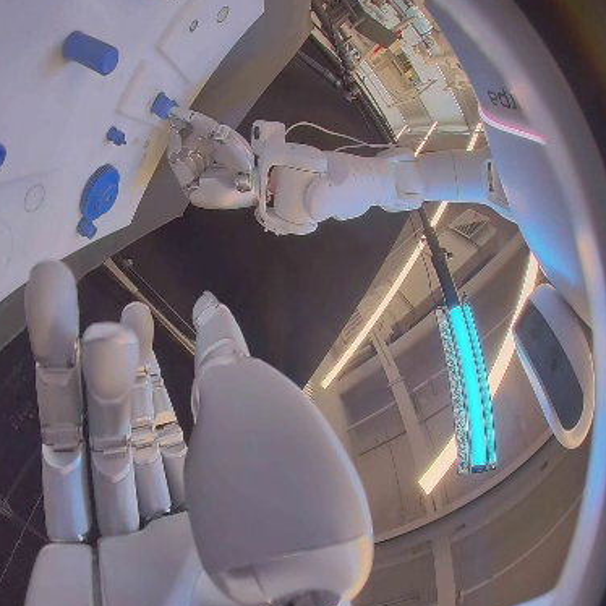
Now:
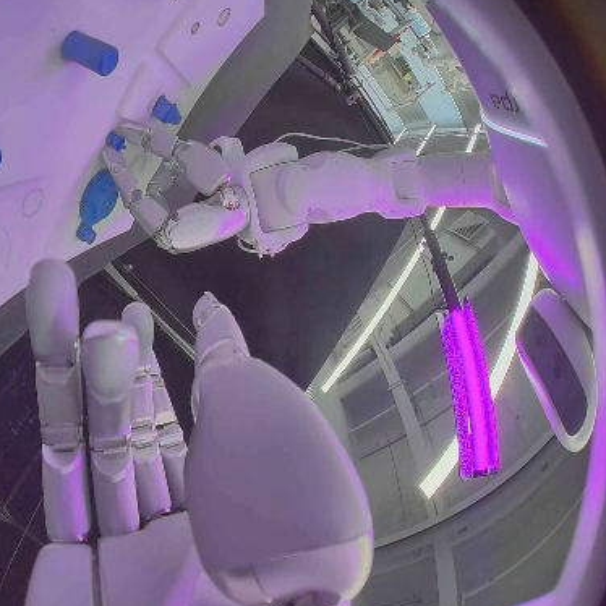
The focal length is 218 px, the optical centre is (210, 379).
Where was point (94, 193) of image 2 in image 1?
[95, 189]
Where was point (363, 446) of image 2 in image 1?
[363, 442]
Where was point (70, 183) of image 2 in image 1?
[71, 179]
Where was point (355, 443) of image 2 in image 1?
[355, 439]
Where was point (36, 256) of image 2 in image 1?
[36, 256]
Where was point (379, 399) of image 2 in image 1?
[379, 395]
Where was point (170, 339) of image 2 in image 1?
[171, 334]
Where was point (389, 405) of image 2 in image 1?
[389, 402]
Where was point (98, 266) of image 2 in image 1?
[98, 261]
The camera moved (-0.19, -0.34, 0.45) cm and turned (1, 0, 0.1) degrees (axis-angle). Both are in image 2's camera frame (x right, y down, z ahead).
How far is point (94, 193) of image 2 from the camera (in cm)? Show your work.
Same point in image 1: (95, 189)
Lens distortion: too large to triangulate
Estimated depth ≈ 19.7 cm
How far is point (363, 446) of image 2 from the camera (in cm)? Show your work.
Same point in image 1: (363, 442)
Lens distortion: too large to triangulate
Estimated depth ≈ 228.6 cm
